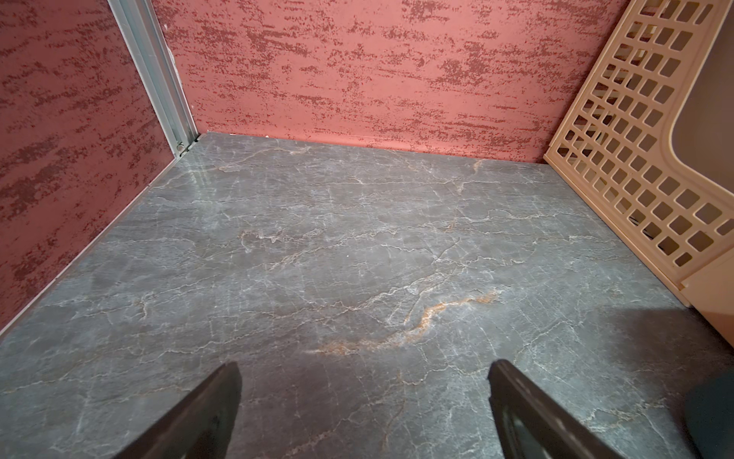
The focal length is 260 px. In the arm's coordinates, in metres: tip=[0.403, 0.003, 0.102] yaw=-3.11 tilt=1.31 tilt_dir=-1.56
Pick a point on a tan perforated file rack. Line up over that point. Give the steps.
Tan perforated file rack: pixel (669, 211)
Where the gripper would land: (350, 437)
Gap right in the picture ≈ 0.329 m
Gap up in the picture ≈ 0.176 m
Picture right, in the arm's axes = (cos(yaw), sin(yaw)) = (cos(-3.11), sin(-3.11)) = (-1.000, -0.032)
Picture up, in the arm's axes = (-sin(yaw), cos(yaw)) = (0.032, -1.000)
Move = gap right × picture right + gap up × picture up = 0.329 × (-1.000, -0.032) + 0.176 × (0.032, -1.000) = (-0.323, -0.187) m
Target = tip + move = (0.403, 0.003) + (-0.323, -0.187) = (0.080, -0.184) m
Length of the move = √((-0.323)² + (-0.187)²) = 0.373 m
Lined up before moving (within 0.02 m)? 0.373 ≥ 0.02, so no
